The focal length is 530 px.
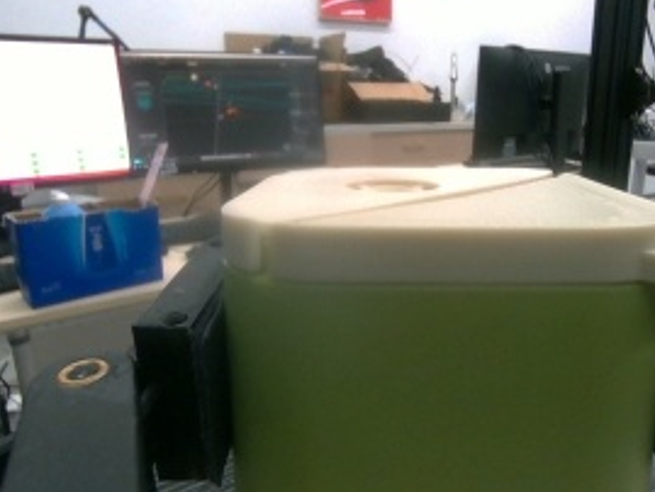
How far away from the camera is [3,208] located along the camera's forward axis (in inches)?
53.85

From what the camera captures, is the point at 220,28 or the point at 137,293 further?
the point at 220,28

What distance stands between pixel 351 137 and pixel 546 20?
191.6 centimetres

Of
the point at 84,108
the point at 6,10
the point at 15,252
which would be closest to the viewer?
the point at 15,252

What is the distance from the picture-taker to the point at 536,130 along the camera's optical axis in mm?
1761

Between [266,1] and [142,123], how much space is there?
177.4cm

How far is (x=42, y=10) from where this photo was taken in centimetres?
246.5

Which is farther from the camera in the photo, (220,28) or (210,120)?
(220,28)

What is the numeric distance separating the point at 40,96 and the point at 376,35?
2.201m

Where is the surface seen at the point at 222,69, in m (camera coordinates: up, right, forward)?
(0.475, -0.278, 1.432)

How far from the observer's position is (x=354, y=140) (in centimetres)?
261.6

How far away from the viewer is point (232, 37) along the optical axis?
277.8cm

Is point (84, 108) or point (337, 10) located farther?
point (337, 10)

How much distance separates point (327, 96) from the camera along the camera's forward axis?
106.26 inches

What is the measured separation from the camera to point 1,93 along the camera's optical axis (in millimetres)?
1268

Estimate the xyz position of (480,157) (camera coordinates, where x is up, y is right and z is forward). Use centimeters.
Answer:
(29.8, 51.5, 172.8)

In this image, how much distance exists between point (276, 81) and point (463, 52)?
2.214m

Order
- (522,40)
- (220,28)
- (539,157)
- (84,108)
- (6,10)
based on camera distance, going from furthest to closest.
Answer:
(522,40) → (220,28) → (6,10) → (539,157) → (84,108)

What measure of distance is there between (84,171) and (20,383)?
1.792 feet

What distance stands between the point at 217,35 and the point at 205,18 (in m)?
0.099

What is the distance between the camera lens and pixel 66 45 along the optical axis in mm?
1316

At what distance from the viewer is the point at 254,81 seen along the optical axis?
4.796ft

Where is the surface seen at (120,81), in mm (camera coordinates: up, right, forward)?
(415, -518, 1363)
